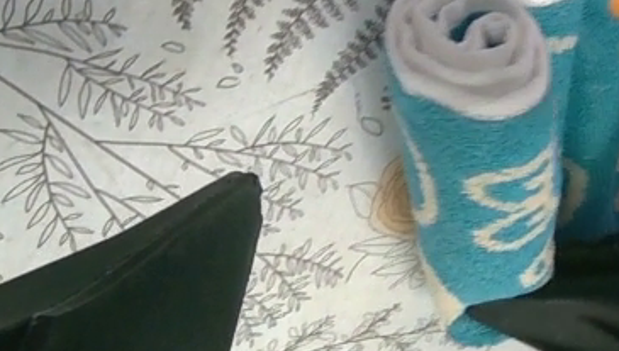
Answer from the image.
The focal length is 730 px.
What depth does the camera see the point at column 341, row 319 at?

25.6 cm

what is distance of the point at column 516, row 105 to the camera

16.3 cm

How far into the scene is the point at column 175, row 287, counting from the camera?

11.5 cm

